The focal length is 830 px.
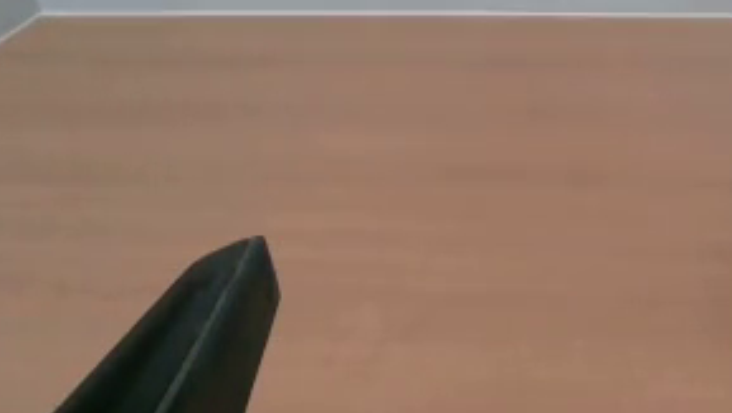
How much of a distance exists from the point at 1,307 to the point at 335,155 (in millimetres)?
248

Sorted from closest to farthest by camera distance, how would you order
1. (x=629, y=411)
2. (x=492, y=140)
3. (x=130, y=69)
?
(x=629, y=411)
(x=492, y=140)
(x=130, y=69)

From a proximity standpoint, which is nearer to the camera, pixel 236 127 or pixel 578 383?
pixel 578 383

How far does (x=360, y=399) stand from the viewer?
40.2cm

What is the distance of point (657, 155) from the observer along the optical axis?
1.960 ft

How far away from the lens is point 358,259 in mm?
511

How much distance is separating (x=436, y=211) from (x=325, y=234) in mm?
75

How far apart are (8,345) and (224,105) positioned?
1.058 ft

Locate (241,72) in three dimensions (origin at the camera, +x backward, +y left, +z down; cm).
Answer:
(-80.8, 10.9, -12.2)

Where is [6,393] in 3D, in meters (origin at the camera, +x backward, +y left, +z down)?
(-0.439, 0.177, 0.095)

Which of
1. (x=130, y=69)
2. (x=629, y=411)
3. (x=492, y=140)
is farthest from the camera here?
(x=130, y=69)

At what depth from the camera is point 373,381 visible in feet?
1.353

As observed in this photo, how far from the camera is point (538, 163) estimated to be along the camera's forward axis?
60.1 centimetres

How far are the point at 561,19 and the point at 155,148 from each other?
446 mm

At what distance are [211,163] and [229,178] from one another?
3.0 centimetres

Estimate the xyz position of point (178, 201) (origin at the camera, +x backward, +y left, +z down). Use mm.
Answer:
(-597, 124, -2)

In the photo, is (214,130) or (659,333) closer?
(659,333)

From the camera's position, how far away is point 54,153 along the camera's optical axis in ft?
2.237

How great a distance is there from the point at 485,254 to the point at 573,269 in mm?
57

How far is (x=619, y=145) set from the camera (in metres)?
0.615

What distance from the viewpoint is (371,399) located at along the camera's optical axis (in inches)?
15.81

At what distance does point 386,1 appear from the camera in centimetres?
92.5

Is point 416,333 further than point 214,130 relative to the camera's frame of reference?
No
